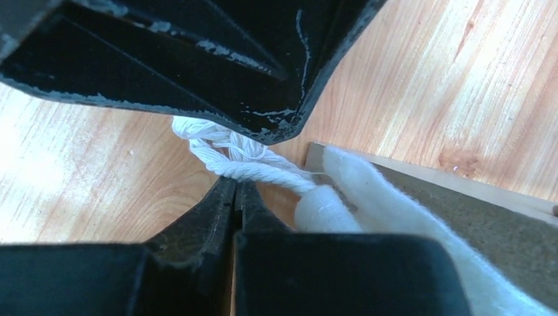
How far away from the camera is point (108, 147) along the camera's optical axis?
135mm

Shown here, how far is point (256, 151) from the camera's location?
14.8cm

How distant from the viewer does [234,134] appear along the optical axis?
143 millimetres

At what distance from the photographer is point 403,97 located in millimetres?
171

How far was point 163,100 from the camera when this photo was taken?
7.3cm

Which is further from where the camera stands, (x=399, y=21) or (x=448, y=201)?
(x=399, y=21)

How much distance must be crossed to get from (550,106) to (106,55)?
223 mm

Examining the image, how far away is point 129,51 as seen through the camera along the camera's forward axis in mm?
64

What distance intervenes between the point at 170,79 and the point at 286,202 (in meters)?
0.099

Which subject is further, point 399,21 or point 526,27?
point 526,27

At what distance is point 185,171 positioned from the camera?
0.146m

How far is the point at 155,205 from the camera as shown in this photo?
0.144 metres

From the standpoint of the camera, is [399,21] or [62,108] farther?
[399,21]

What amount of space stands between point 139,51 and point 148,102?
0.42 inches

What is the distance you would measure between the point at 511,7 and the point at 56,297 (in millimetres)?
220

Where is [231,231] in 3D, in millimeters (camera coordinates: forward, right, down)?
(97, -13, 20)

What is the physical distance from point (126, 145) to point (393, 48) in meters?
0.126

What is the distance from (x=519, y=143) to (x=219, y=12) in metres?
0.195

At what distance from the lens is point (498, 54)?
18.2cm

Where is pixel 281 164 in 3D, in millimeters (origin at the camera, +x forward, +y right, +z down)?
(152, 1, 3)

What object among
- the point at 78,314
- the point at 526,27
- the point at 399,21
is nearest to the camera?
the point at 78,314

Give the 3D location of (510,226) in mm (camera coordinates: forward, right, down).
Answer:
(65, 40, 12)

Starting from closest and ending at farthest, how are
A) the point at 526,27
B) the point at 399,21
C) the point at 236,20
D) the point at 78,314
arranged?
1. the point at 78,314
2. the point at 236,20
3. the point at 399,21
4. the point at 526,27
